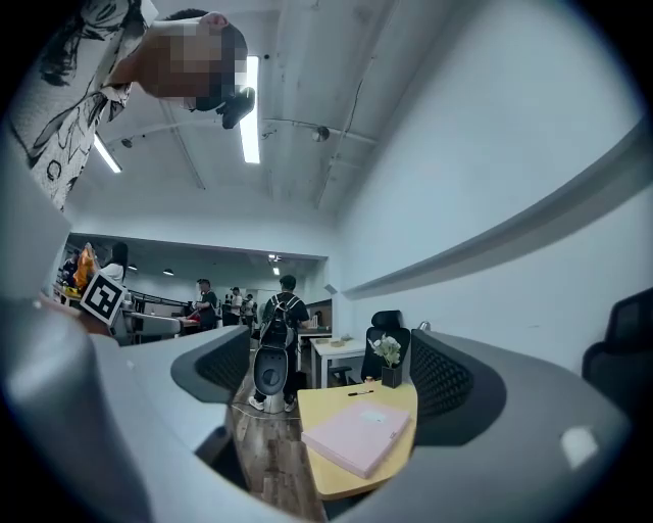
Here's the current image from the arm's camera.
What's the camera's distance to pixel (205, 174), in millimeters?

Around 2253 mm

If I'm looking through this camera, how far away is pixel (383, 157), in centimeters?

Around 149.6 cm

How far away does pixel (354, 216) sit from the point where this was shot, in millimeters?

Around 2197 mm

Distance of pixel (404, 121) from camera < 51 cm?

No

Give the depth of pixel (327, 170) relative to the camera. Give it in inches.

Around 88.9 in

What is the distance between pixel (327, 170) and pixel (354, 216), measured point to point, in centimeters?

Around 87.5 cm

